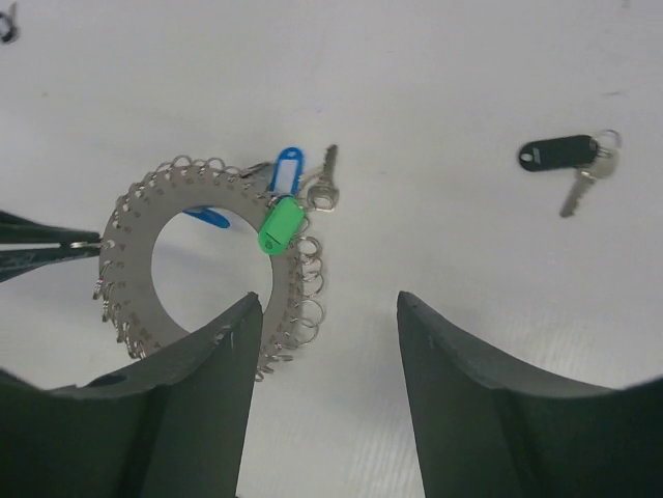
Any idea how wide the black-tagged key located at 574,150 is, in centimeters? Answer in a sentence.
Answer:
The span of the black-tagged key located at 574,150 from edge to edge is 2.1 cm.
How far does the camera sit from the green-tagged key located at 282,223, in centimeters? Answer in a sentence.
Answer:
The distance between the lens and the green-tagged key located at 282,223 is 27.6 cm.
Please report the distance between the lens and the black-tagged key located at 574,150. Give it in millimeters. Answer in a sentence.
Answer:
The black-tagged key located at 574,150 sits 262 mm from the camera.
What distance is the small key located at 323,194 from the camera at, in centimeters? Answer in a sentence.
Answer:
The distance between the lens and the small key located at 323,194 is 31.3 cm.
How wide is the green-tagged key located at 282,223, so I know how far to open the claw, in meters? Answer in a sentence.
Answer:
Side to side, the width of the green-tagged key located at 282,223 is about 0.023 m.
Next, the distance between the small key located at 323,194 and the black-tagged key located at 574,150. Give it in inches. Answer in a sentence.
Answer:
A string stretched from the small key located at 323,194 to the black-tagged key located at 574,150 would measure 6.9 in.
